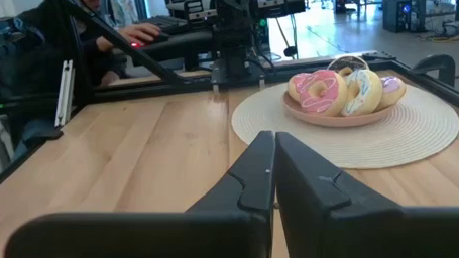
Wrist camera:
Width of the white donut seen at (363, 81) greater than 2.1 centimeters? yes
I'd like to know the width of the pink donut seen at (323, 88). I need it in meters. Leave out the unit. 0.077
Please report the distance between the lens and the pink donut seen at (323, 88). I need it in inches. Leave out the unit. 21.2
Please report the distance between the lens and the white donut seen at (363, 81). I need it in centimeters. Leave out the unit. 50.9
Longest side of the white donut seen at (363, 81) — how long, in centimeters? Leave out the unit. 7.2
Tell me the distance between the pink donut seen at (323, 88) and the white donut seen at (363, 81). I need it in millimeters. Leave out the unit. 64
